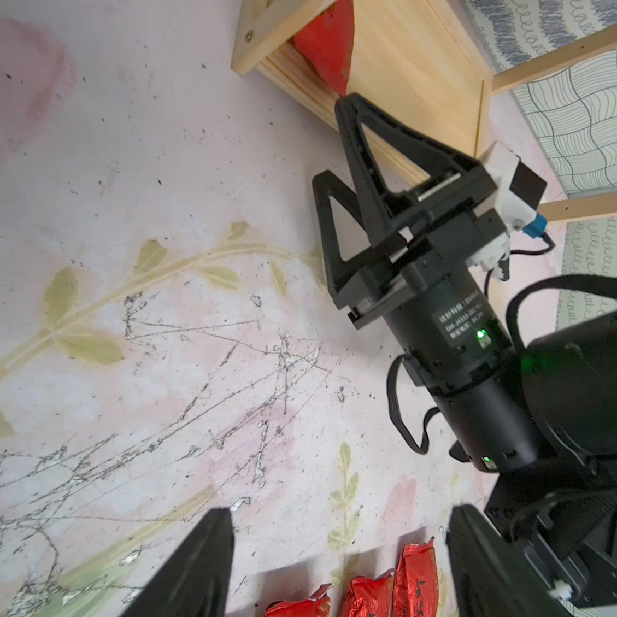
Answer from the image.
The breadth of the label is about 0.02 m.
